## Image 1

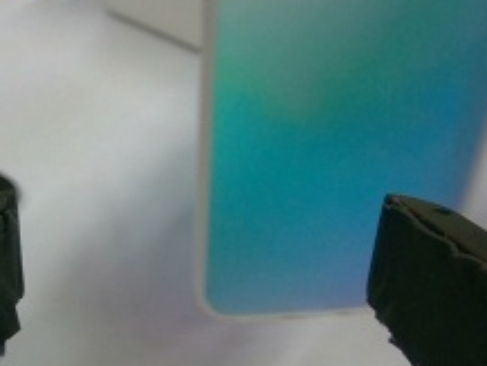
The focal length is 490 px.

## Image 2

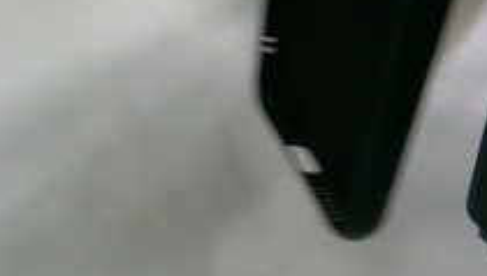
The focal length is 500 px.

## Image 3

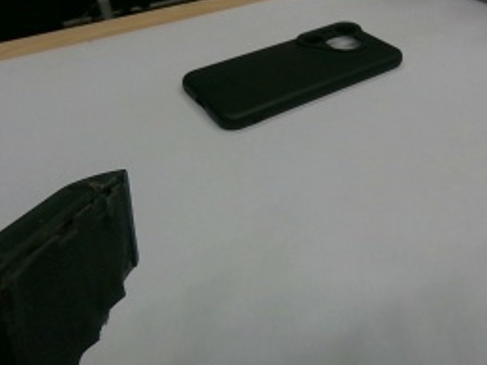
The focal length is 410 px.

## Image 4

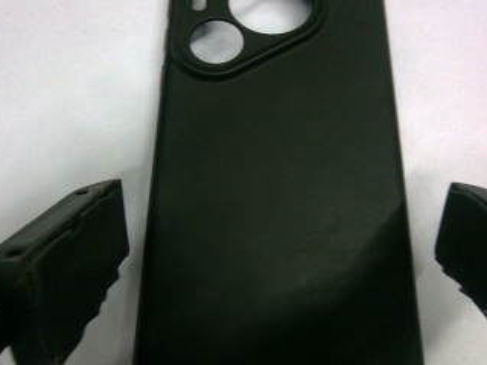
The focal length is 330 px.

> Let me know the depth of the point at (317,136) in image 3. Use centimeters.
Approximately 25.6 cm.
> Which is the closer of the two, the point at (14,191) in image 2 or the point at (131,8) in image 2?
The point at (14,191) in image 2 is closest.
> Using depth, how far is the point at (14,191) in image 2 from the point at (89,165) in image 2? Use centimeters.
Close to 3.4 cm.
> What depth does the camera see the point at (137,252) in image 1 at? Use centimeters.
23.9 cm or so.
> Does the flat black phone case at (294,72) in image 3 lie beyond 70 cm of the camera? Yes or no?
no
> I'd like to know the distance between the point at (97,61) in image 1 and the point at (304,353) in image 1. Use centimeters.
About 23.8 cm, straight-line.
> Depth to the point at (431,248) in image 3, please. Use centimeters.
About 18.5 cm.
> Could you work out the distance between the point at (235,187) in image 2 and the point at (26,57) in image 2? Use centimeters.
Around 13.4 cm, point to point.
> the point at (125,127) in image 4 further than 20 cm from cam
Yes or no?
no
